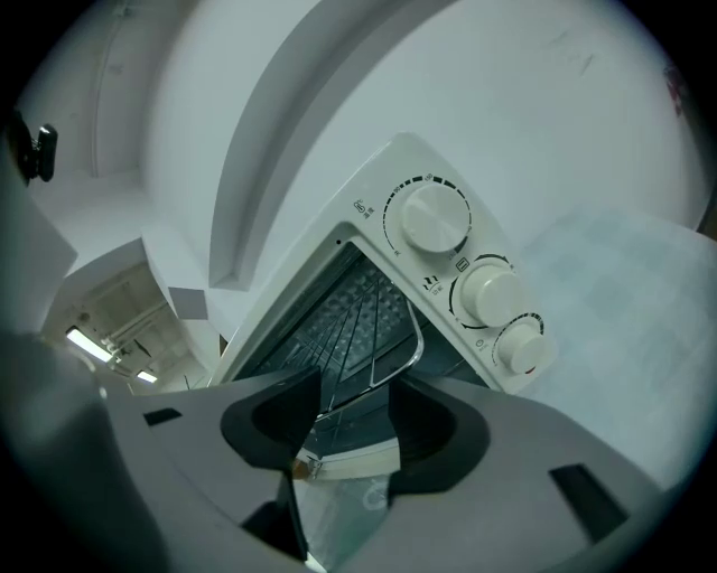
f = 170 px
How far is the knobs at column 481, row 294 to the spot at pixel column 447, row 303? Use a full sentence.
Answer:
Going straight from the knobs at column 481, row 294 to the spot at pixel column 447, row 303 covers 0.02 m.
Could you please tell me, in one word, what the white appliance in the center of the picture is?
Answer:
Oven
From where the camera stands, is the knobs at column 481, row 294 or the spot at pixel column 208, row 202 closer? Use a full sentence.
Answer:
Comparing the knobs at column 481, row 294 with the spot at pixel column 208, row 202, the nearer to the camera is the knobs at column 481, row 294.
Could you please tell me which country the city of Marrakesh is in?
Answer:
Marrakesh is in Morocco.
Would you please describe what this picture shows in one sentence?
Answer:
A wrist or gripper camera looks past two dark gripper fingers at a white toaster oven with three round knobs and a wire rack, set on a pale surface in a room with ceiling lights.
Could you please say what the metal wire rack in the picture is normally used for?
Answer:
Holding food while it cooks
